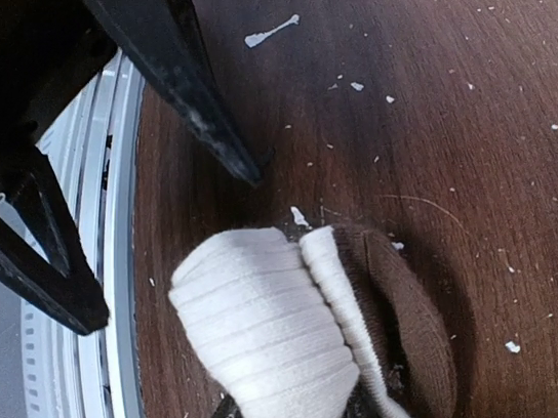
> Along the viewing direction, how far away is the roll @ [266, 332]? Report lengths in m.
0.076 m.
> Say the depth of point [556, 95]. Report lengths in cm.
9.2 cm.
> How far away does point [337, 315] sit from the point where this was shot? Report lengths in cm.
8.8 cm.
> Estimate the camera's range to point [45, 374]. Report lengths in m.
0.178 m.
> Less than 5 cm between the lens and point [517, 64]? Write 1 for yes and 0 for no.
0
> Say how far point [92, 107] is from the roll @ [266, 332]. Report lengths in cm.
23.2 cm.
